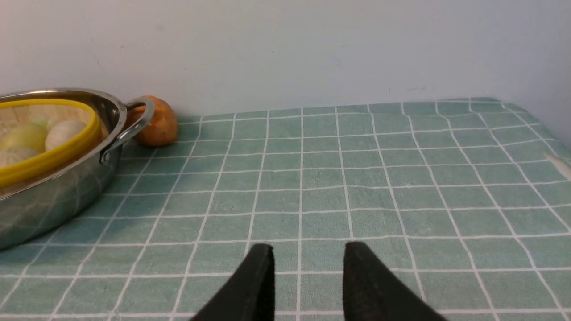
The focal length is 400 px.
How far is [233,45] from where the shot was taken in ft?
1.783

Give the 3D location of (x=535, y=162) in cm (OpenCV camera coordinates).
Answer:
(26.4, -0.5, 44.6)

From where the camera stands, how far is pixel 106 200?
441 mm

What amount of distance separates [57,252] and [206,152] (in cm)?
20.3

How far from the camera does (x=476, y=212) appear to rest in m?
0.383

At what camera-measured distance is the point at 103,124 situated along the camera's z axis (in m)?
0.462

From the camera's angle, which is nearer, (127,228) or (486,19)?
(127,228)

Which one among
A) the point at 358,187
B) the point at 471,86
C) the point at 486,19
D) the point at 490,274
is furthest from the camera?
the point at 471,86

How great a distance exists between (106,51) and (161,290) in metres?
0.372

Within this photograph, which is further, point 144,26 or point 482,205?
point 144,26

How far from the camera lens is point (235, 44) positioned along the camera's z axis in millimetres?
543

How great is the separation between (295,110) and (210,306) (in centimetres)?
52.5

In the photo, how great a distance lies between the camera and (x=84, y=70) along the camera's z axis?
0.568m

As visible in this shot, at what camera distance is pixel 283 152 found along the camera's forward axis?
505mm

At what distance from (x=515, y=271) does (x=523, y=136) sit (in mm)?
238

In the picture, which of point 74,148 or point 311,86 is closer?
point 74,148

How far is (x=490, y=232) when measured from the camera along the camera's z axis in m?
0.358

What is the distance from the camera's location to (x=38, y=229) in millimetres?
381

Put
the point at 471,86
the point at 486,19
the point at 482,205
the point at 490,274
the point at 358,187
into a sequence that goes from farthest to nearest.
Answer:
1. the point at 471,86
2. the point at 486,19
3. the point at 358,187
4. the point at 482,205
5. the point at 490,274

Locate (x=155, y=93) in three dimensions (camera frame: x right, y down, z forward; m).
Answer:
(-0.199, -0.108, 0.586)

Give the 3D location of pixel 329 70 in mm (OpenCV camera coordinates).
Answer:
(49, -135, 563)

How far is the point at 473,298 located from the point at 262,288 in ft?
0.857

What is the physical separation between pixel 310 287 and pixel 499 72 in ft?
1.399
